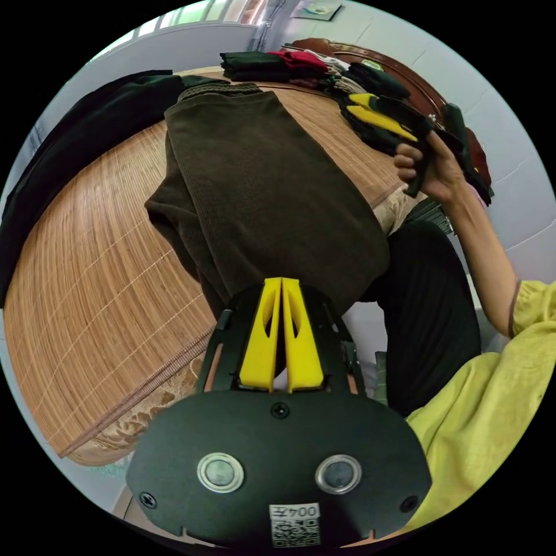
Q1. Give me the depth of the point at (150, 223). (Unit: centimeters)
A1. 17.7 cm

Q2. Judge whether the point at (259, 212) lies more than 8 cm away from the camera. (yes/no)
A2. yes

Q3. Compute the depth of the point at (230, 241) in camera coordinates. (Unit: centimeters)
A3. 15.9 cm

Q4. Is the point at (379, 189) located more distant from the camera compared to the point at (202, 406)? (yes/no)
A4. yes

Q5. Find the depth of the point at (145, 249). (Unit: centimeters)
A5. 16.8 cm

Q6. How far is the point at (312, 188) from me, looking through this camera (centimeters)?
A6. 21.7 cm

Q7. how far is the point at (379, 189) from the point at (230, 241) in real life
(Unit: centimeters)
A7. 40.8 cm

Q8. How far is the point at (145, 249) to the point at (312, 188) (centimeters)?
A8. 24.8 cm

